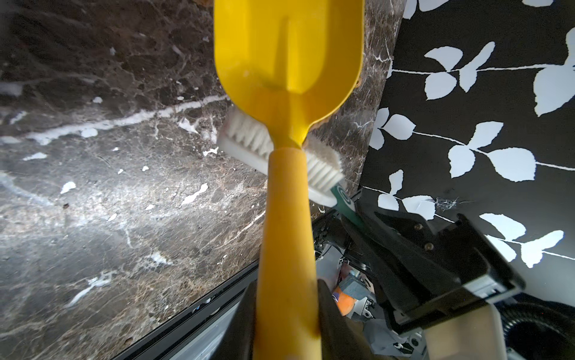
> Could you estimate how far point (x=395, y=299) is from the camera?
Roughly 6.3 in from the viewpoint.
> What's the camera depth reading for point (x=271, y=197)?
It's roughly 3.2 in from the lens.
> how about point (x=476, y=349), is it farther than 2 in from the camera
True or false?
true
